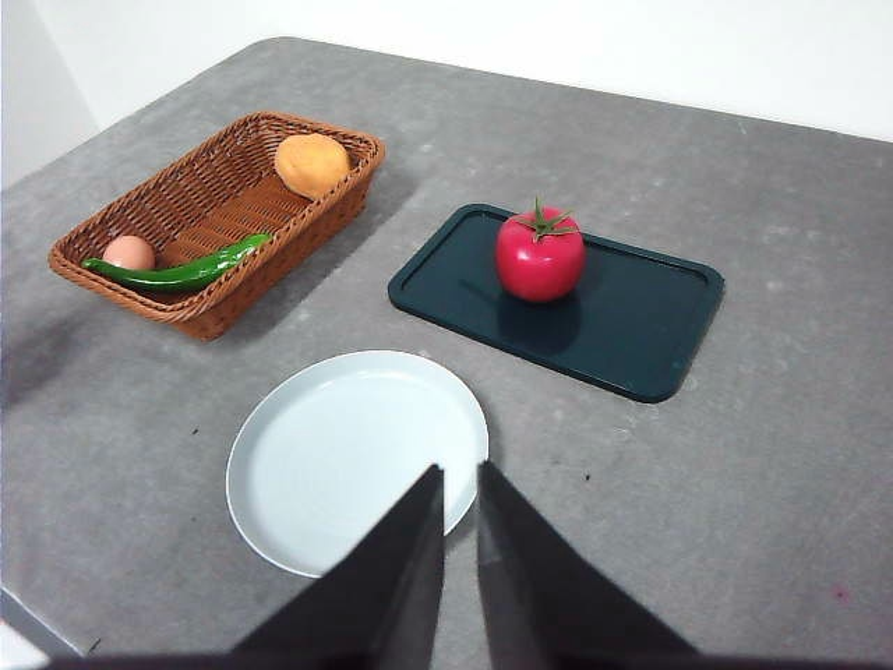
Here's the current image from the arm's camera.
(1) open gripper how much for the tomato? Round it.
Solution: Best guess: 7 centimetres.
(2) Measure the straight-line distance from the tomato at (540, 256) to the white plate at (300, 468). Round it.
Solution: ~25 centimetres
(3) Judging from the image, how far is the dark tray at (642, 321) from the bench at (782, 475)? Round it.
Solution: Roughly 16 centimetres in a straight line.
